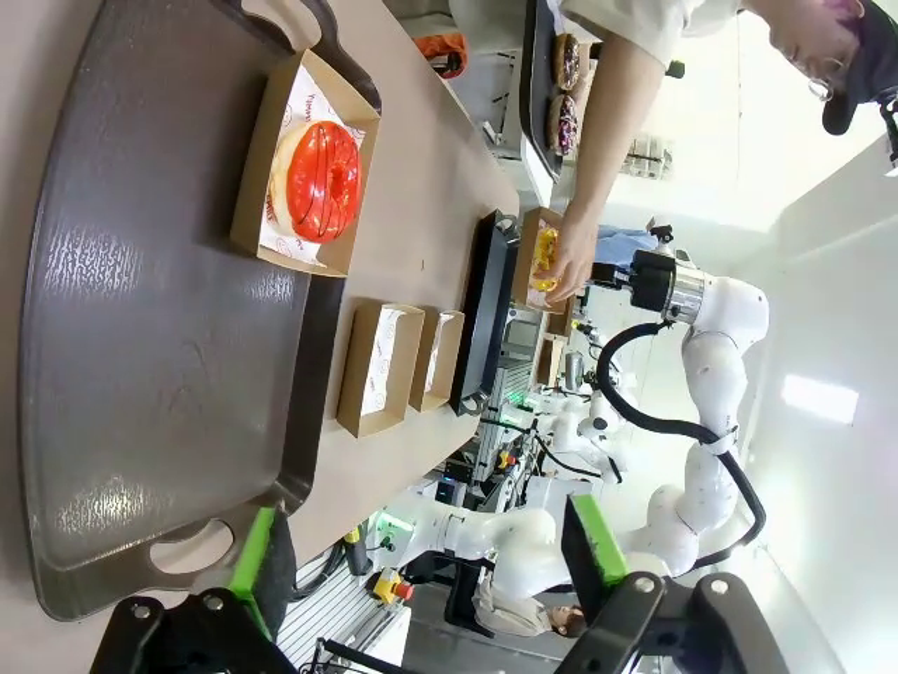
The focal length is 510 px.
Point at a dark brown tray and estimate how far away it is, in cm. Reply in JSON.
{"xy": [173, 368], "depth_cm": 29.8}
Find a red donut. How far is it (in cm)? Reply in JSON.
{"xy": [316, 169], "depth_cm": 34.4}
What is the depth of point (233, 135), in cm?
30.3
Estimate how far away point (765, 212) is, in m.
3.951
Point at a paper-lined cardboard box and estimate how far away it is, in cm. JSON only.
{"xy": [438, 330], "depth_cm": 73.7}
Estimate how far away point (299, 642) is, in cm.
82.4
